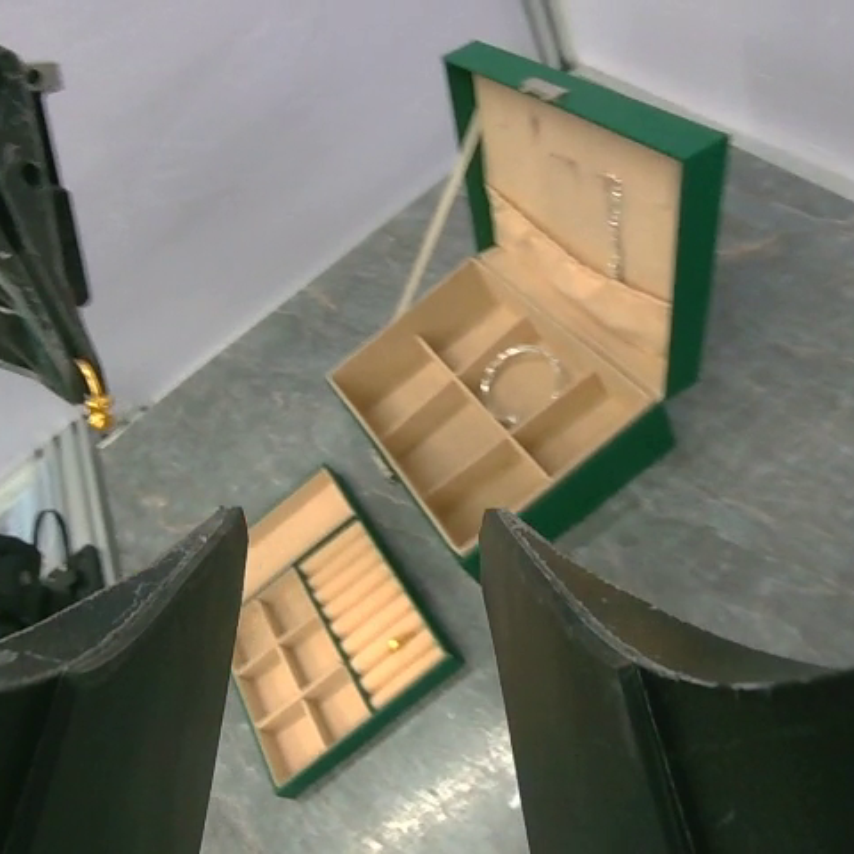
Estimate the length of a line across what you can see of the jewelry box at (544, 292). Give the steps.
Actual size ~ 32.2 cm
Endpoints: (451, 547), (617, 92)
Size in the image = sqrt((617 - 451)**2 + (547 - 92)**2) = 484 px
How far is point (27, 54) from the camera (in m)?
0.619
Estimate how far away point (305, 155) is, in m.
0.782
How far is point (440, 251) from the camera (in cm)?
72.5
